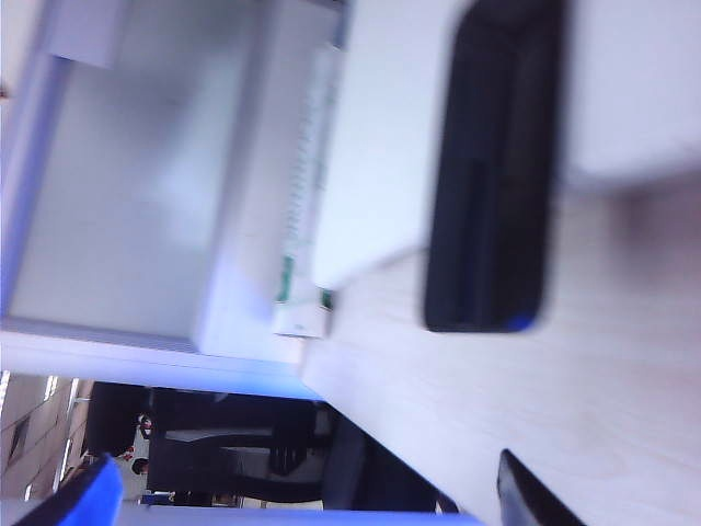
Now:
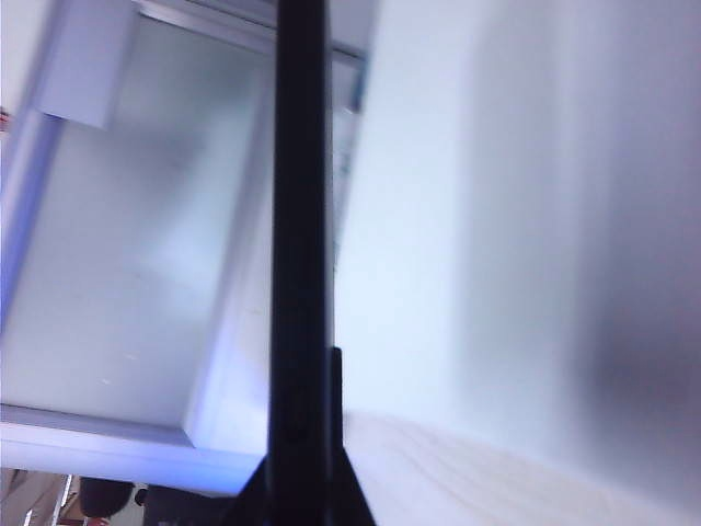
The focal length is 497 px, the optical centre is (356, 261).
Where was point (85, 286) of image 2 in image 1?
[97, 212]
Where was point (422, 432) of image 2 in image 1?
[396, 296]
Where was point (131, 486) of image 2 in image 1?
[136, 429]
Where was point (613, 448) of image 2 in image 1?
hidden
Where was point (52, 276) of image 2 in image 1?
[66, 203]
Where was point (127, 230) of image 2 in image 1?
[132, 162]
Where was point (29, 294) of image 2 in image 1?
[46, 219]
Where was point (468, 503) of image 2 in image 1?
hidden
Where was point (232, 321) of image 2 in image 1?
[231, 243]
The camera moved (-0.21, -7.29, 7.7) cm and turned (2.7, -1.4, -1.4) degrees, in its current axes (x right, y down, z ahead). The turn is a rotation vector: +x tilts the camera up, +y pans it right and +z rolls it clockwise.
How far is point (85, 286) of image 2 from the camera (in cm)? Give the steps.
Match in image 1: (97, 212)
Lens distortion: small
Without the rotation = (97, 212) rotated by (-2.7, 1.4, 1.4) degrees = (114, 230)
Shift in y = 230 − 286 = -56 px
Pixels from centre = 230 − 261 = -31 px
Depth = (focal length × move down − pixels from centre × move ahead) / shift = (497 × (-7.29) − (-31) × 7.7) / (-56) = (-3623.13 − (-238.7)) / (-56) = -3384.43 / (-56) = 60.4 cm
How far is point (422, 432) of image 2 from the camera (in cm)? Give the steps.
Match in image 1: (396, 296)
Lens distortion: small
Without the rotation = (396, 296) rotated by (-2.7, 1.4, 1.4) degrees = (407, 321)
Shift in y = 321 − 432 = -111 px
Pixels from centre = 321 − 261 = 60 px
Depth = (focal length × move down − pixels from centre × move ahead) / shift = (497 × (-7.29) − 60 × 7.7) / (-111) = (-3623.13 − 462) / (-111) = -4085.13 / (-111) = 36.8 cm
